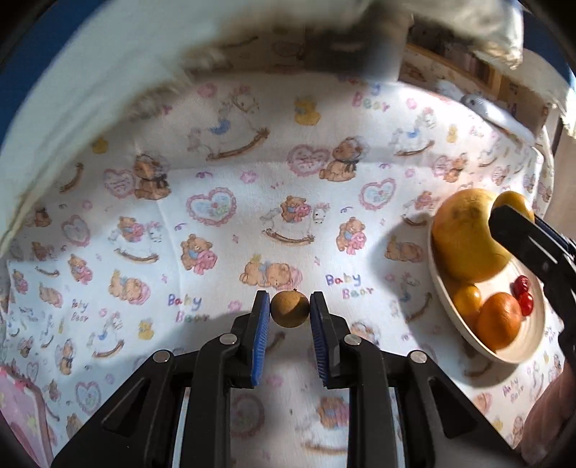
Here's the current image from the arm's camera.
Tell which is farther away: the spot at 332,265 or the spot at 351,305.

The spot at 332,265 is further.

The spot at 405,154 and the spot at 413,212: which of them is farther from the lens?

That would be the spot at 413,212.

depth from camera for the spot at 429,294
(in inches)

Depth: 6.4 in.

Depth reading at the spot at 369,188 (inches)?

6.4 in or so.

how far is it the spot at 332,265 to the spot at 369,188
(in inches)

Estimated: 2.8 in.

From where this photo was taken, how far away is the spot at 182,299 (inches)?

Somewhere near 6.2 in.

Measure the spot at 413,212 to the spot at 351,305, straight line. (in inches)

Straight line: 4.5 in.

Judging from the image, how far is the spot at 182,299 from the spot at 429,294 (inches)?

Around 8.3 in, point to point.

